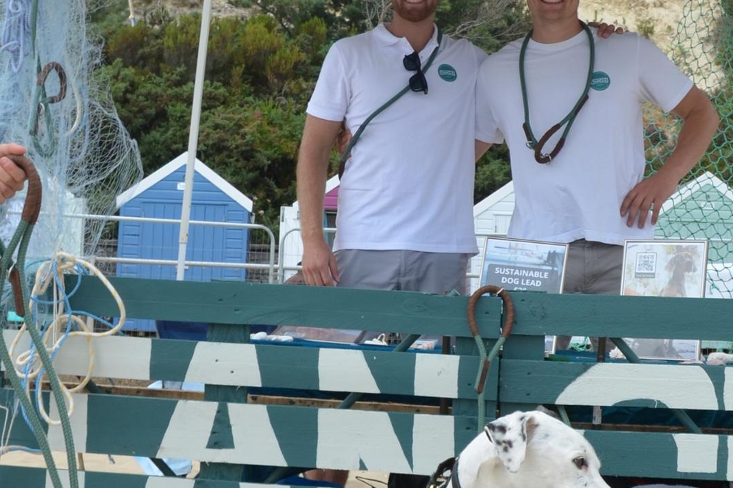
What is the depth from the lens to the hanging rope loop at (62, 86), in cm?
377.9
